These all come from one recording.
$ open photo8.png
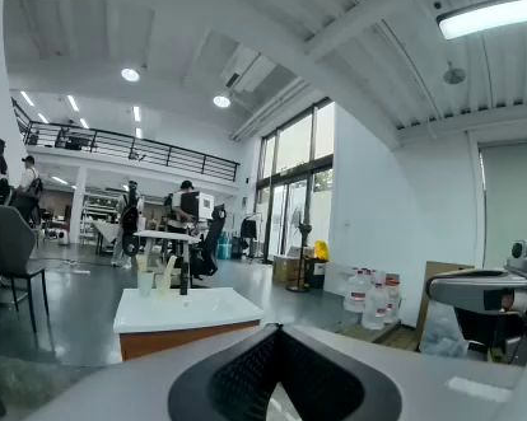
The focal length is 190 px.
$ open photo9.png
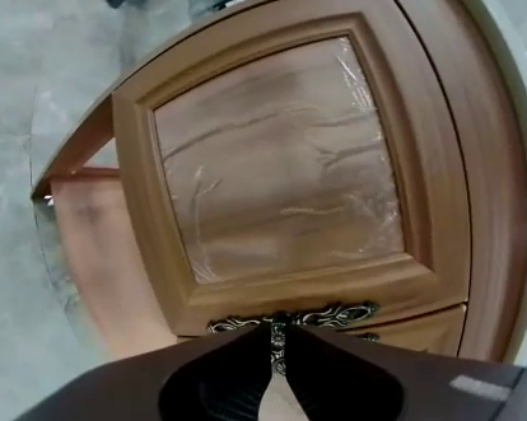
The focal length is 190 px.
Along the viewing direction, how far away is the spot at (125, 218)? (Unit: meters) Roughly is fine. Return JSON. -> {"answer_m": 0.4}
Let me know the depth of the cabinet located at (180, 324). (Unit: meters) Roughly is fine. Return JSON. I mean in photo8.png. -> {"answer_m": 0.6}
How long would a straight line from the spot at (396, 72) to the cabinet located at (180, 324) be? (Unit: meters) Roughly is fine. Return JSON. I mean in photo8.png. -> {"answer_m": 2.6}
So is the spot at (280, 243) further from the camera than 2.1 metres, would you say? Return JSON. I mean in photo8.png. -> {"answer": true}
